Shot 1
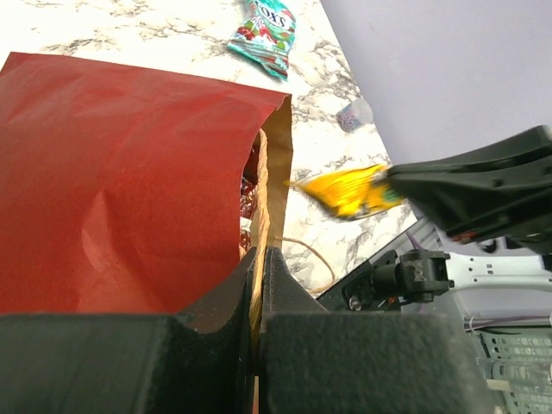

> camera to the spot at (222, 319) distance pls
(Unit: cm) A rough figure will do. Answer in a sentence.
In camera coordinates, the spot at (222, 319) has a depth of 7 centimeters.
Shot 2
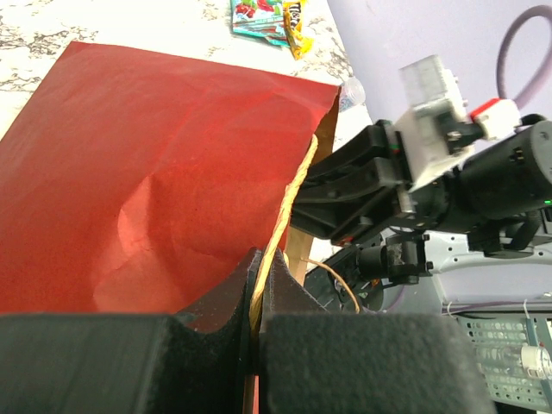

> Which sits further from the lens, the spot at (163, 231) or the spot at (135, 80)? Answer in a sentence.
In this photo, of the spot at (135, 80) and the spot at (163, 231), the more distant one is the spot at (135, 80).
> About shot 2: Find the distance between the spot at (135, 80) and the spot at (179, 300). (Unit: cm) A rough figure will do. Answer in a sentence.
The Euclidean distance from the spot at (135, 80) to the spot at (179, 300) measures 19 centimeters.
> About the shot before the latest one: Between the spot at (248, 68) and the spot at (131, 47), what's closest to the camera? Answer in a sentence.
In the comparison between the spot at (248, 68) and the spot at (131, 47), the closer to the camera is the spot at (131, 47).
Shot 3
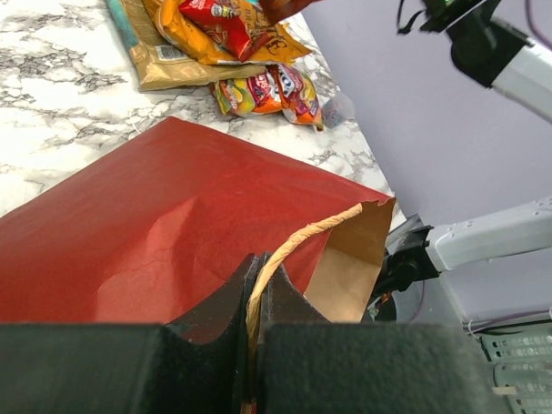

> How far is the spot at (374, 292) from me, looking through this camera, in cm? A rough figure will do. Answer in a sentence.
The depth of the spot at (374, 292) is 64 centimeters.
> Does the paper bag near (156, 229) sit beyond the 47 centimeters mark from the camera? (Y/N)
N
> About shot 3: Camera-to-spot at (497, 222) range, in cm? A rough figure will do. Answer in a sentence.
The distance from the camera to the spot at (497, 222) is 48 centimeters.
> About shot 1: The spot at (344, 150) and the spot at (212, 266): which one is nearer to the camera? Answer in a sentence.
Of the spot at (344, 150) and the spot at (212, 266), the one in front from the camera's view is the spot at (212, 266).
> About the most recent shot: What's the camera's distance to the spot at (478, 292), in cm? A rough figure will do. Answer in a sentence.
From where the picture was taken, the spot at (478, 292) is about 82 centimeters away.
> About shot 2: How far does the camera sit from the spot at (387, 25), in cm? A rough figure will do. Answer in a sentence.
The camera is separated from the spot at (387, 25) by 79 centimeters.
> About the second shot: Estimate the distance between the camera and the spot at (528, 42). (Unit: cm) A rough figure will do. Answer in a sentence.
The distance from the camera to the spot at (528, 42) is 63 centimeters.
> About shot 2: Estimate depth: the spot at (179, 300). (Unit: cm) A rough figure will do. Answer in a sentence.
The depth of the spot at (179, 300) is 15 centimeters.
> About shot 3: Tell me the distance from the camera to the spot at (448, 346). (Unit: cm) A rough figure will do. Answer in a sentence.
The depth of the spot at (448, 346) is 3 centimeters.
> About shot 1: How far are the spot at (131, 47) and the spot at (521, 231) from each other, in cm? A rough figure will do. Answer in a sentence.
The vector from the spot at (131, 47) to the spot at (521, 231) has a length of 53 centimeters.
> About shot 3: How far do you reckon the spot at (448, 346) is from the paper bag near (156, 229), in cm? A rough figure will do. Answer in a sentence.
Measured point to point, the spot at (448, 346) and the paper bag near (156, 229) are 19 centimeters apart.
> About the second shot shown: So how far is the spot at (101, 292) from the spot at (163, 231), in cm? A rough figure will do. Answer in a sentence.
Taking depth into account, the spot at (101, 292) and the spot at (163, 231) are 4 centimeters apart.
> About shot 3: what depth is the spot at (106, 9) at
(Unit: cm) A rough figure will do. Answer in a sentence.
The spot at (106, 9) lies at roughly 51 centimeters from the camera.
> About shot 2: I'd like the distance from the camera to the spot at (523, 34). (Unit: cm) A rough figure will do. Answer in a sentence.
Seen from the camera, the spot at (523, 34) lies at a depth of 63 centimeters.
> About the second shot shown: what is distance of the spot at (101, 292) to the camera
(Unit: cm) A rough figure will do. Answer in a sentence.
From where the picture was taken, the spot at (101, 292) is about 16 centimeters away.
